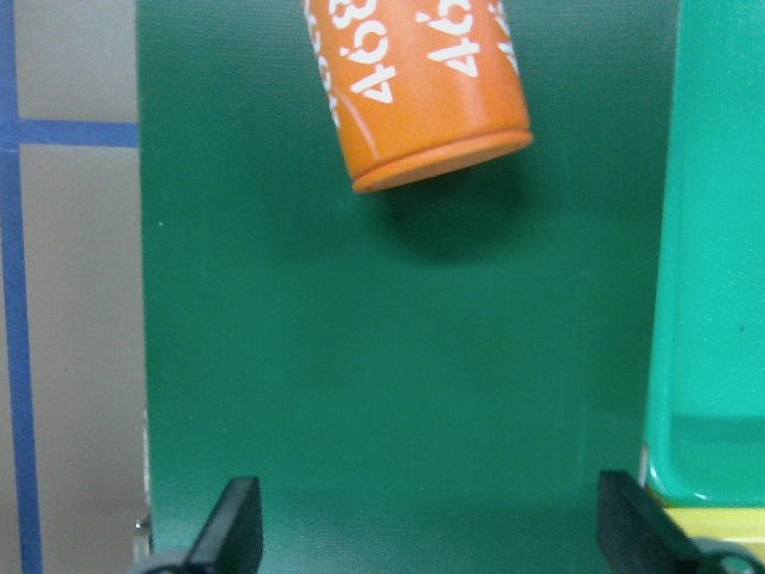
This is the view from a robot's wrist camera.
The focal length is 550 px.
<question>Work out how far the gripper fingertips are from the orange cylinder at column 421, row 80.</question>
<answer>About 0.111 meters.</answer>
